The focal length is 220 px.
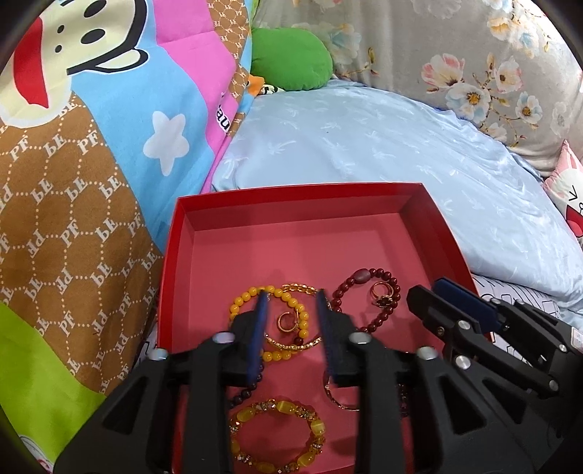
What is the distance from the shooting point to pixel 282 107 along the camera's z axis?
462 millimetres

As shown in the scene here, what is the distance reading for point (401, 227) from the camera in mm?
227

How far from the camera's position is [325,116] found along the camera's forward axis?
44.2 cm

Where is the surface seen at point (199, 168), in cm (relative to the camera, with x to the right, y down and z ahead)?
(-10.5, -7.9, 23.6)

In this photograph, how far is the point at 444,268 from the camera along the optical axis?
6.90 inches

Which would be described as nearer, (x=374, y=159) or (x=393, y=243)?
(x=393, y=243)

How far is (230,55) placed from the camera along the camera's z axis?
0.841 feet

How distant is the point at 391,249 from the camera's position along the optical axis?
21.1 cm

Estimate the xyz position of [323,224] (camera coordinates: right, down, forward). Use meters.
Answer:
(0.032, -0.013, 0.224)

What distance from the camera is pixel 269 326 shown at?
0.167 m

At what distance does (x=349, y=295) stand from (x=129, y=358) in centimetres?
20.5

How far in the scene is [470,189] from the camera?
309 mm

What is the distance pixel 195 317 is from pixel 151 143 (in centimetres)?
15.2

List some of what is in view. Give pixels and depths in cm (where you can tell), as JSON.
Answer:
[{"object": "red box", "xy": [179, 226], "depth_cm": 17.1}, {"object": "yellow bead bracelet", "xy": [288, 303]}]

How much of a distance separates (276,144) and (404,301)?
0.901 ft

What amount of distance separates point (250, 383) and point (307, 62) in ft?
2.708

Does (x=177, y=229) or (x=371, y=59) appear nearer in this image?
(x=177, y=229)

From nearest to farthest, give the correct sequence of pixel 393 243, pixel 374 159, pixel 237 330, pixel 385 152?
pixel 237 330 < pixel 393 243 < pixel 374 159 < pixel 385 152
